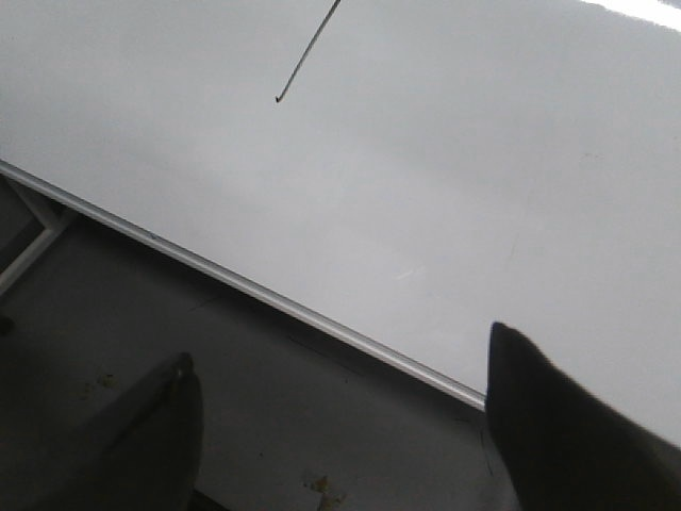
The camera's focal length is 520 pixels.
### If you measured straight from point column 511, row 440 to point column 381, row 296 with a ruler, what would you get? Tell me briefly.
~39.9 centimetres

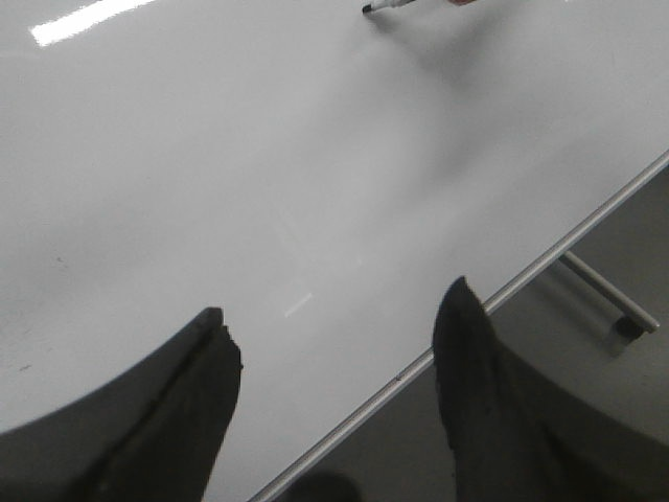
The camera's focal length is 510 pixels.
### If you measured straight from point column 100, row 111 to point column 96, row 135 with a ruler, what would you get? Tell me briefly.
~1.5 centimetres

